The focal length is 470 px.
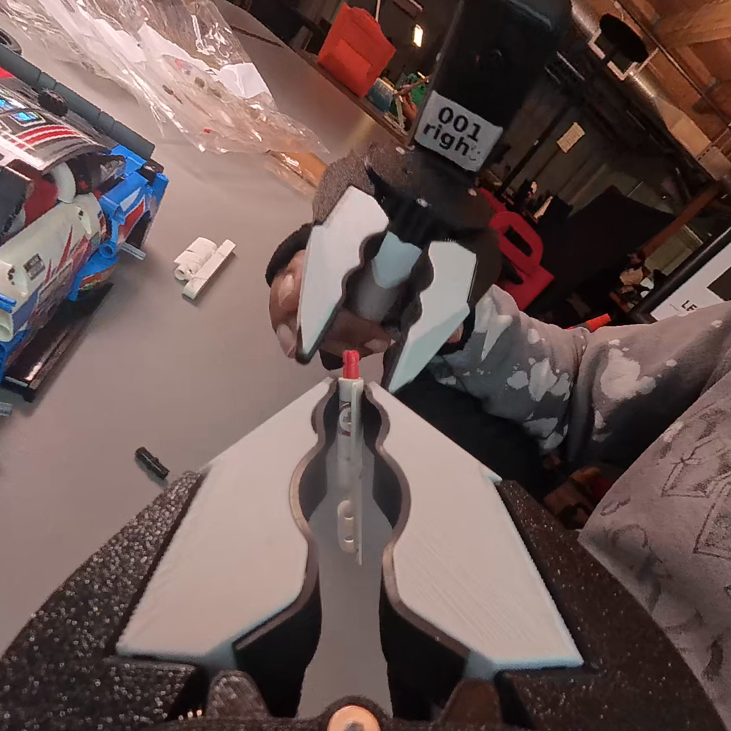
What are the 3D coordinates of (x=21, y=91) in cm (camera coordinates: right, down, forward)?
(-18.2, -13.9, 26.6)

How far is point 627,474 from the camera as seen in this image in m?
0.324

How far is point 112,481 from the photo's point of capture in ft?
0.583

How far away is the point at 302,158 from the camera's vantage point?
68.8 cm

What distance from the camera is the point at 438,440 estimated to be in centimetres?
10.7

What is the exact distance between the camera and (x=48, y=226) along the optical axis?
196 mm

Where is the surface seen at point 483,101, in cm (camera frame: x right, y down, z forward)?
(5.4, -11.9, 24.4)

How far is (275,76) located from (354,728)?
48.18 inches

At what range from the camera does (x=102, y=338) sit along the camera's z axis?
23.4 cm

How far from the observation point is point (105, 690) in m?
0.052

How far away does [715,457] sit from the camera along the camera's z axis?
0.876 ft

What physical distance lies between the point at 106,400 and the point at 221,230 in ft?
0.794

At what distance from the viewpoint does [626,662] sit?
0.058 meters

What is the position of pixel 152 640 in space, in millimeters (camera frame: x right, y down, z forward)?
(-30, 39, 59)

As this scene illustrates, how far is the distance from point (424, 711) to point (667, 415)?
12.02 inches
